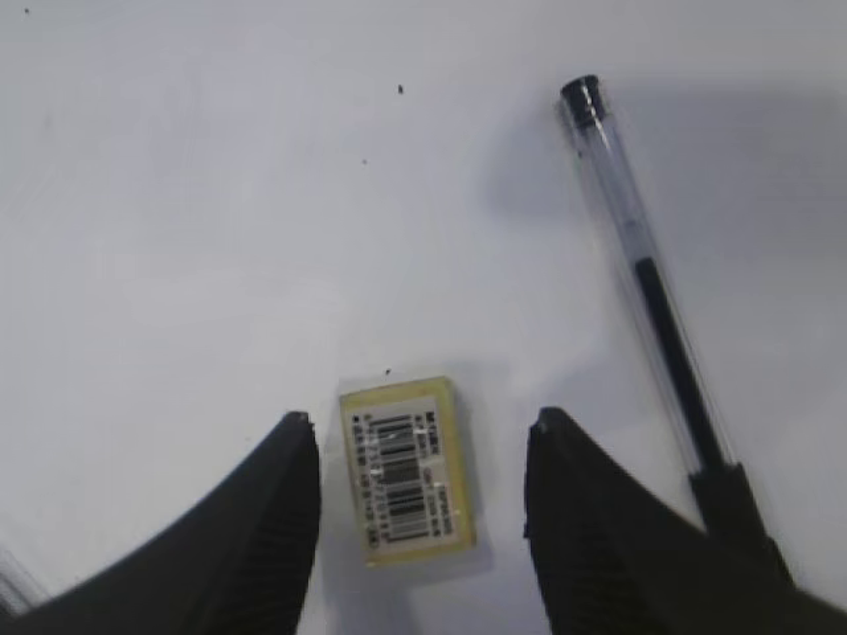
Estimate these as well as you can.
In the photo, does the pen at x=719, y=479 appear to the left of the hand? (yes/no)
no

